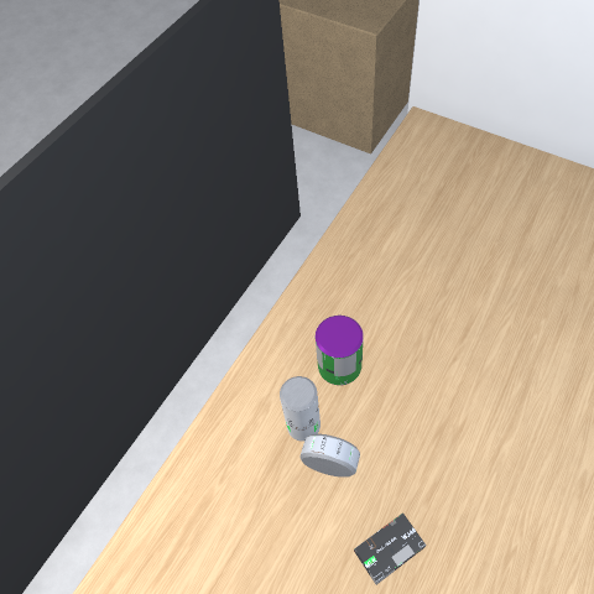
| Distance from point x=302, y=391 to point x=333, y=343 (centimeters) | 10.1 cm |
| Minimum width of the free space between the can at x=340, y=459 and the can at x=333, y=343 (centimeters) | 11.0 cm |
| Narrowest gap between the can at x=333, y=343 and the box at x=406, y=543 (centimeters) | 22.2 cm |
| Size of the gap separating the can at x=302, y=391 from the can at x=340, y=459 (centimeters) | 1.0 cm |
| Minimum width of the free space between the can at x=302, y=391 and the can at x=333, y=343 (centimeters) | 5.6 cm |
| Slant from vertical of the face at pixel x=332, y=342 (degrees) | 90 degrees |
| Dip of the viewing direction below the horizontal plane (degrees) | 57 degrees |
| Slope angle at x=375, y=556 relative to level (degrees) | 0 degrees |
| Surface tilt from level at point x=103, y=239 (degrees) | 90 degrees |
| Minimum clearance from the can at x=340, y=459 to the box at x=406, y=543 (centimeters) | 8.3 cm |
